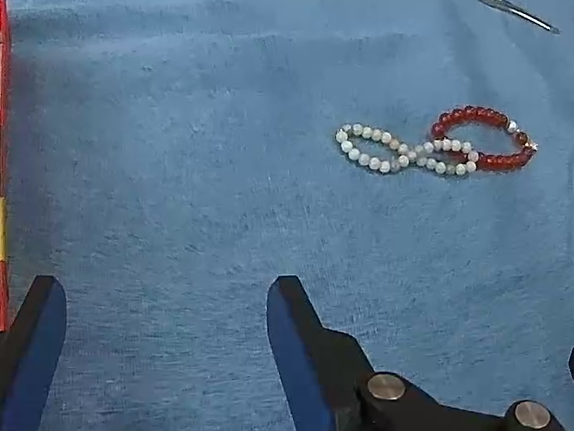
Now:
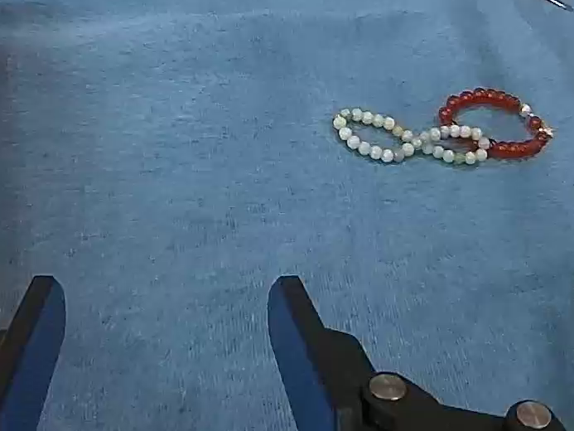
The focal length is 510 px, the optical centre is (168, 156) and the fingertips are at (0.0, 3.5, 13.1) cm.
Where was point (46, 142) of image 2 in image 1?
[74, 150]
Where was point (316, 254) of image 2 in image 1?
[321, 257]
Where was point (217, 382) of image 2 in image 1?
[236, 368]
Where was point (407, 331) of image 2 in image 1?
[404, 331]
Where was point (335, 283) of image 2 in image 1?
[339, 282]
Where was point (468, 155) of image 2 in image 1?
[458, 167]
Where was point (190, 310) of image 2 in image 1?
[210, 303]
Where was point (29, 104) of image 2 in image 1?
[56, 114]
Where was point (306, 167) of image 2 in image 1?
[311, 177]
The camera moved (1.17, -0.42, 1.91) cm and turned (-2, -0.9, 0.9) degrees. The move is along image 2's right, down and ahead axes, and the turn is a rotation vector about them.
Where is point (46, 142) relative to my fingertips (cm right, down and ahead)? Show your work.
In image 1: (74, 150)
Lens distortion: small
Corrected for the turn = (74, 150) rotated by (2, 0.9, -0.9) degrees = (82, 134)
Shift in x = 82 - 46 = 36 px
Pixels from centre = 82 - 168 = -86 px
Depth = (focal length · move right - pixels from centre · move ahead) / shift = (510 · 1.17 - (-86) · 1.91) / 36 = (596.7 - (-164.26)) / 36 = 760.96 / 36 = 21.1 cm
Right of the camera ≈ -5.2 cm
Down from the camera ≈ -0.6 cm
Offset = (right, down, depth) - fingertips = (-5.2, -0.6, 21.1) - (0.0, 3.5, 13.1) = (-5.2, -4.1, 8.0) cm
Is that point where the fingertips would close? no
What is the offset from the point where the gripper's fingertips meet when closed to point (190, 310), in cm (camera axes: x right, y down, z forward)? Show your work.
In image 1: (210, 303)
Lens distortion: small
Corrected for the turn = (210, 303) rotated by (2, 0.9, -0.9) degrees = (220, 283)
Shift in x = 220 - 190 = 30 px
Pixels from centre = 220 - 168 = 52 px
Depth = (focal length · move right - pixels from centre · move ahead) / shift = (510 · 1.17 - 52 · 1.91) / 30 = (596.7 - 99.32) / 30 = 497.38 / 30 = 16.6 cm
Right of the camera ≈ 0.7 cm
Down from the camera ≈ 5.2 cm
Offset = (right, down, depth) - fingertips = (0.7, 5.2, 16.6) - (0.0, 3.5, 13.1) = (0.7, 1.7, 3.5) cm
Is that point where the fingertips would close? no
